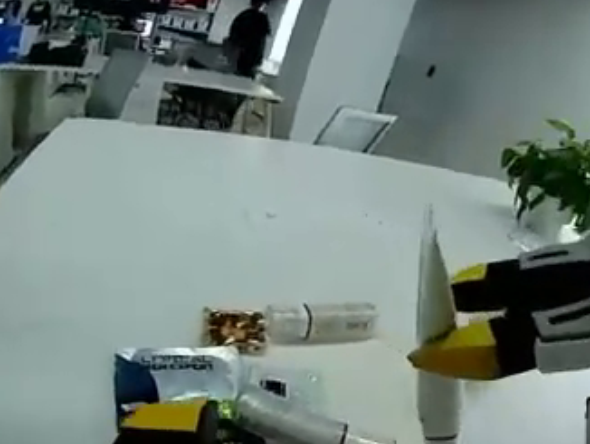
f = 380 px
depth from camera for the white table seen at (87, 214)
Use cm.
about 52.0 centimetres
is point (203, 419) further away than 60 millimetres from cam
yes
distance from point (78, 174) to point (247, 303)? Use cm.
about 45.0 centimetres
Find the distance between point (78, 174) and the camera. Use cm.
about 63.4 centimetres
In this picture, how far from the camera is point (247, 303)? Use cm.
about 42.7 centimetres
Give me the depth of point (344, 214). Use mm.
about 739 millimetres
